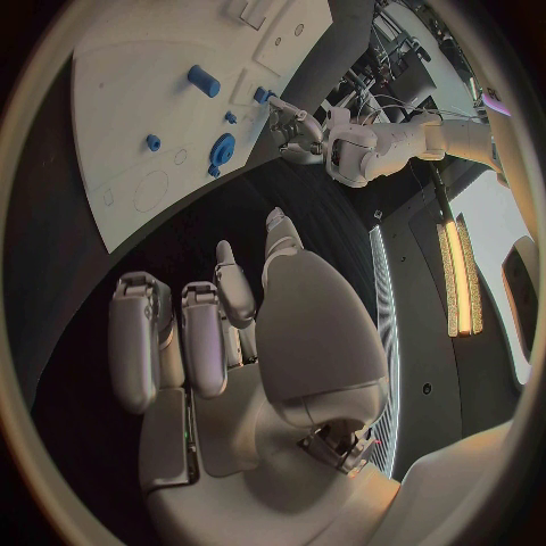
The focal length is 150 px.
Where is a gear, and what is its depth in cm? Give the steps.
Location: (222, 149)
Opposite edges: (208, 172), (232, 136)
Size in the image = √((232 − 208)² + (172 − 136)²) = 43 px
Physical size ≈ 7.7 cm
Distance from the camera = focal length × physical size ÷ size in the image = 150 × 7.7 ÷ 43 = 26.9 cm
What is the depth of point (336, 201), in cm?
180.2
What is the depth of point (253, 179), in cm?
86.8
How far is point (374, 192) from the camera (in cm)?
207.7
